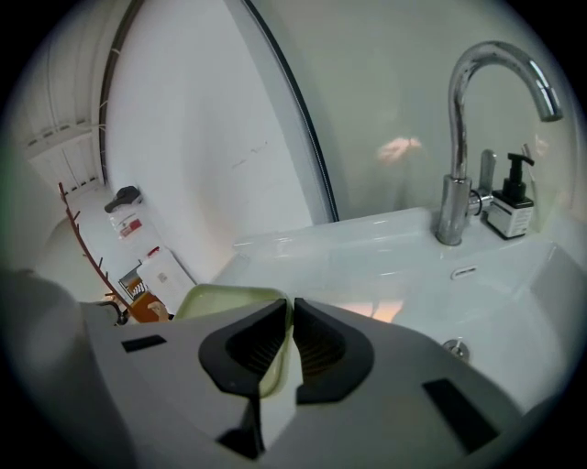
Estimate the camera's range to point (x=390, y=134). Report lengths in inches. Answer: Around 10.5 inches
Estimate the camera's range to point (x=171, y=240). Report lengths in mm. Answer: Around 720 millimeters
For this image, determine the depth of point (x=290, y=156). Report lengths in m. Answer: Around 0.247 meters
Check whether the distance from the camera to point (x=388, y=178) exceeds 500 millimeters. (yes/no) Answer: No
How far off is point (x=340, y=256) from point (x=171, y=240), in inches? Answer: Around 39.2 inches
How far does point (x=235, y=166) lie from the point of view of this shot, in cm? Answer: Around 29.9 centimeters
